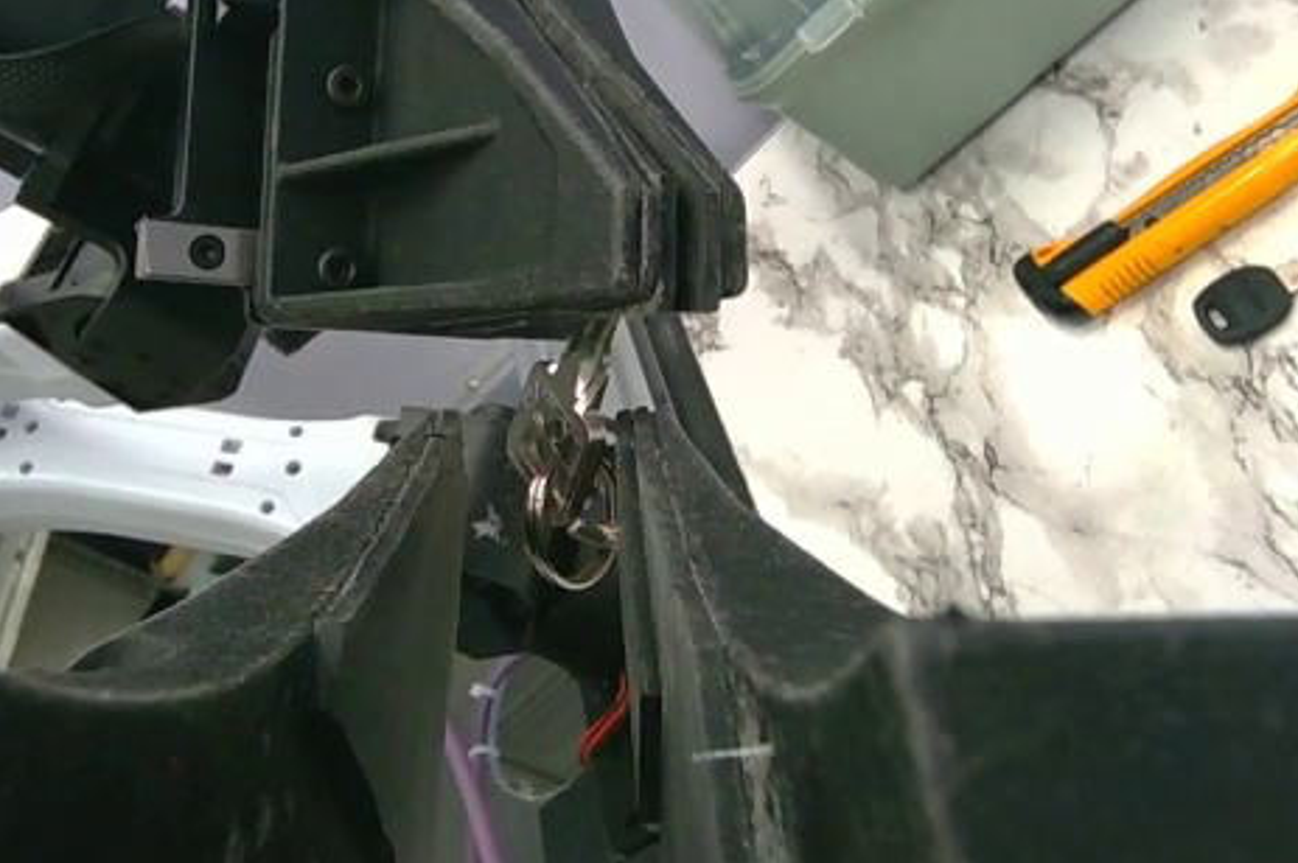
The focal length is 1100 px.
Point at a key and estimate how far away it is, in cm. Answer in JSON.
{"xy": [1243, 301], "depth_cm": 36.4}
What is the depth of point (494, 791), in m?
0.525
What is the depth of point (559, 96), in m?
0.132
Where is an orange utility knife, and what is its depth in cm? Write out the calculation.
Location: (1075, 278)
Edges: (1203, 153), (1243, 217)
Apparent size = √((1243 - 1203)² + (217 - 153)²) = 75 px
Real size ≈ 2.7 cm
Distance = focal length · real size / apparent size = 1100 · 2.7 / 75 = 39.6 cm
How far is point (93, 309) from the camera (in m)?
0.296
